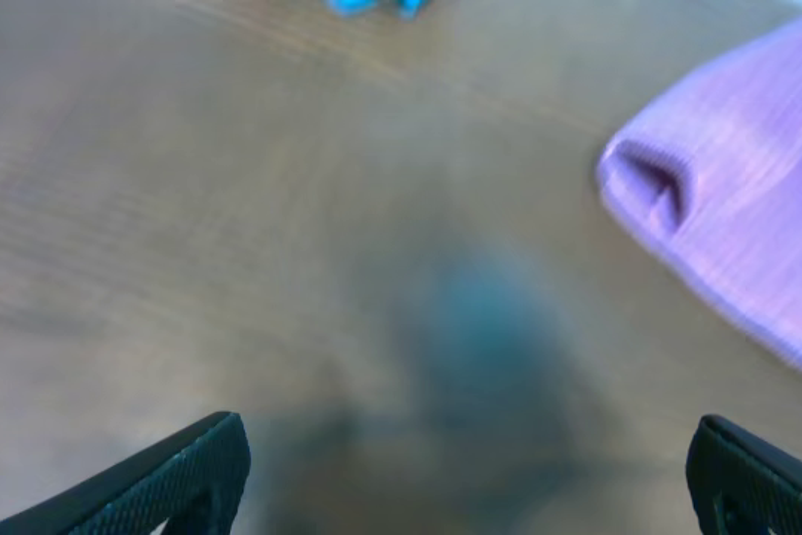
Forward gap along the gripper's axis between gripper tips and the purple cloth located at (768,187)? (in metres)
0.219
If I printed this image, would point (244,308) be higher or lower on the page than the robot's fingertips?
higher
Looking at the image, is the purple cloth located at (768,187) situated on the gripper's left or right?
right
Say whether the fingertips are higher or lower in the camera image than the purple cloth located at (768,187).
lower
